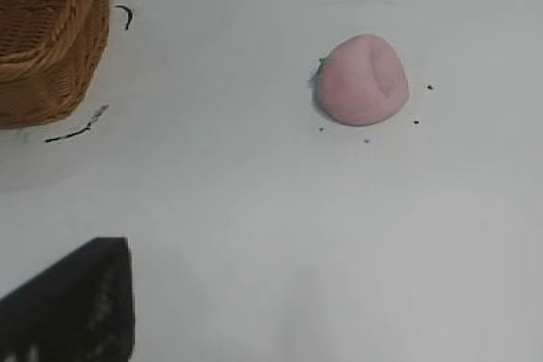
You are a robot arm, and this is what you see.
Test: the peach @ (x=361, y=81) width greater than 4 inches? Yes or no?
no
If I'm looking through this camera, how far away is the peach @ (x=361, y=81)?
Roughly 470 millimeters.
